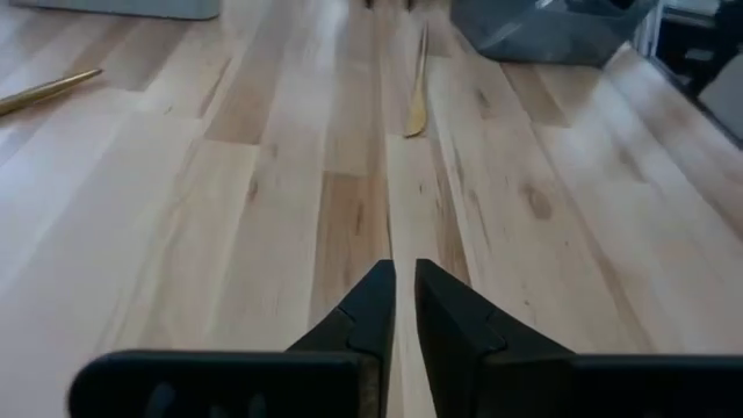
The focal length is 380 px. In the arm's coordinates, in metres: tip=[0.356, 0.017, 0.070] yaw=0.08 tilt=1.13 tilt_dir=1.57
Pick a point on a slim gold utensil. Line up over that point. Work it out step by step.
Slim gold utensil: at (42, 92)
Spot straight below the gripper: (369, 381)
Offset right in the image ≈ -0.226 m
Offset up in the image ≈ 0.170 m
Image right, in the arm's axes = (cos(yaw), sin(yaw)) = (cos(0.08), sin(0.08)) = (0.997, 0.080)
Image up, in the arm's axes = (-sin(yaw), cos(yaw)) = (-0.080, 0.997)
Move = offset right × image right + offset up × image up = -0.226 × (0.997, 0.080) + 0.170 × (-0.080, 0.997) = (-0.239, 0.151) m
Goal = tip + move = (0.356, 0.017) + (-0.239, 0.151) = (0.117, 0.168) m
Distance to move = √((-0.239)² + 0.151²) = 0.283 m
Lined up to begin with (within 0.02 m)? 0.283 ≥ 0.02, so no
